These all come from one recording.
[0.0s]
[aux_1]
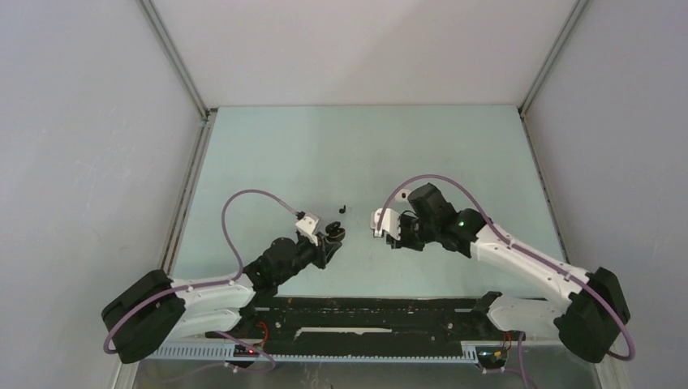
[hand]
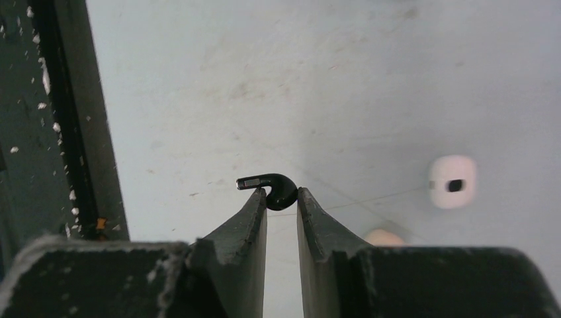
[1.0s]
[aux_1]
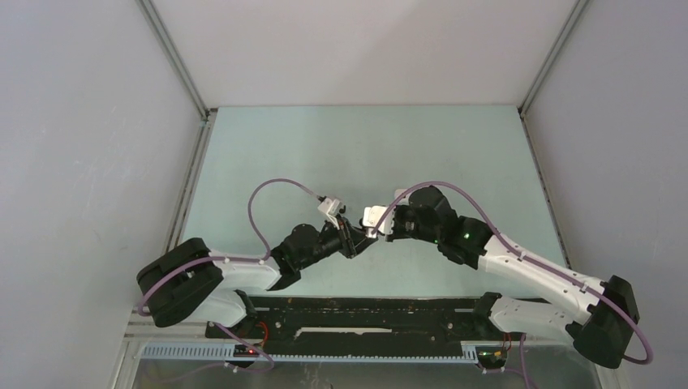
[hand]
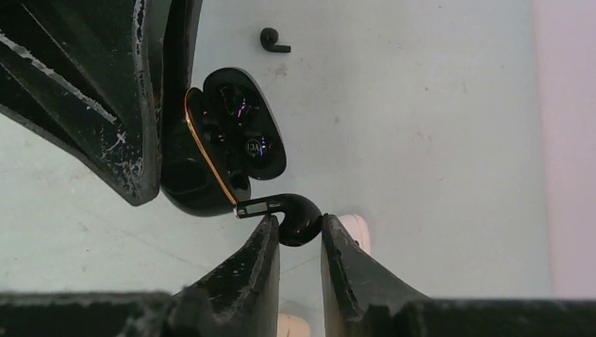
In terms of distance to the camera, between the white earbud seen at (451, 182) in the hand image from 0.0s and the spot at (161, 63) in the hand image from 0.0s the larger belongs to the white earbud seen at (451, 182) in the hand image from 0.0s.
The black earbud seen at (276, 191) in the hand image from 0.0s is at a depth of 13.9 cm.
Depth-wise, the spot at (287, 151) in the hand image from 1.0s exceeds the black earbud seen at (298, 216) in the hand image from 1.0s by 21.3 cm.
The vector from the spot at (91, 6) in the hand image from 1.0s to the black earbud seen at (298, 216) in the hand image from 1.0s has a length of 8.7 cm.
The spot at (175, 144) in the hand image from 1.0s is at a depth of 14.6 cm.
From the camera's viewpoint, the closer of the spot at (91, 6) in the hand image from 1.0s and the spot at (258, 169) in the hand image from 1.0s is the spot at (91, 6) in the hand image from 1.0s.
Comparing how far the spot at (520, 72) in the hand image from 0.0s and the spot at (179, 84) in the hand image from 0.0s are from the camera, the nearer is the spot at (179, 84) in the hand image from 0.0s.
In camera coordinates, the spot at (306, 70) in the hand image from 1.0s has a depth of 36.2 cm.
